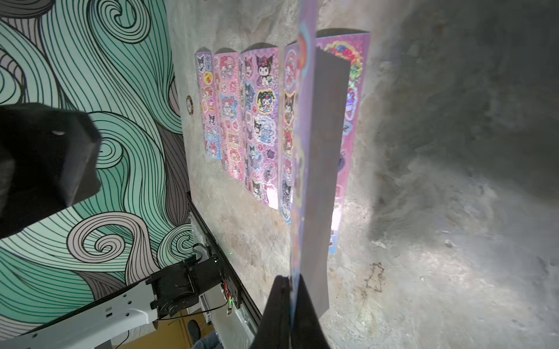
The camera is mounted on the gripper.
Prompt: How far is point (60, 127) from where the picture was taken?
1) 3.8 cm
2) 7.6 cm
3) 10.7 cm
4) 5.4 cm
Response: 3) 10.7 cm

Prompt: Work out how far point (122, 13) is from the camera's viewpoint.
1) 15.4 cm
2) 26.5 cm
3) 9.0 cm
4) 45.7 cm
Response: 4) 45.7 cm

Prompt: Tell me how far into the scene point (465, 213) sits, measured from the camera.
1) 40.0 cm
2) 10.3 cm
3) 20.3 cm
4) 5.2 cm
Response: 2) 10.3 cm

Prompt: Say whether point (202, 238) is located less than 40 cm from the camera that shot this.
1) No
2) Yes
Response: 1) No

